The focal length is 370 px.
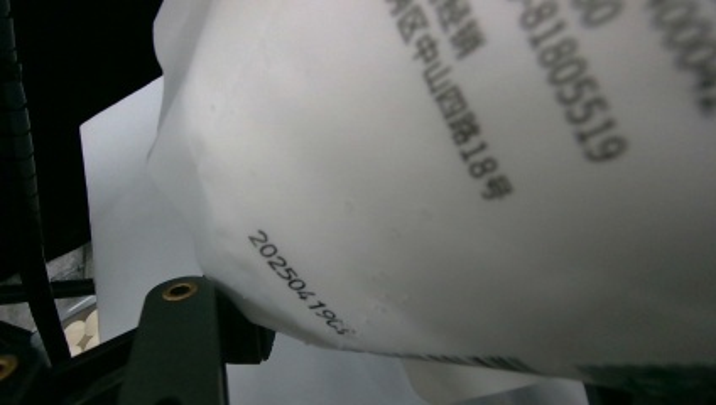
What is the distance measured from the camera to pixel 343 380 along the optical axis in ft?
0.386

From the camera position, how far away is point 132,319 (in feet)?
0.521

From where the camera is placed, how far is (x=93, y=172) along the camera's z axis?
0.808 ft

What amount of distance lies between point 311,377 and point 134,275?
109 mm

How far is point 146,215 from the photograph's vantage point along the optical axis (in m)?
0.202

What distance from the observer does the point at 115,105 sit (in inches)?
12.08

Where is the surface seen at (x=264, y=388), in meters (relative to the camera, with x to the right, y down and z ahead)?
(-0.031, 0.063, 0.123)

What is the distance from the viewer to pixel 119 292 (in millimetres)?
171

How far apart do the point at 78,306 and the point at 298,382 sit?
1.273 meters

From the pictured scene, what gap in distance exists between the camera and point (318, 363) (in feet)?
0.405

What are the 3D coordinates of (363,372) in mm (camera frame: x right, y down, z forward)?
(2, 55, 117)

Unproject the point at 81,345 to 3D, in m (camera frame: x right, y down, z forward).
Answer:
(-0.724, 0.377, 0.958)

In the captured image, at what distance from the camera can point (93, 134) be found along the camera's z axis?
284mm

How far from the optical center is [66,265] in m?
1.233
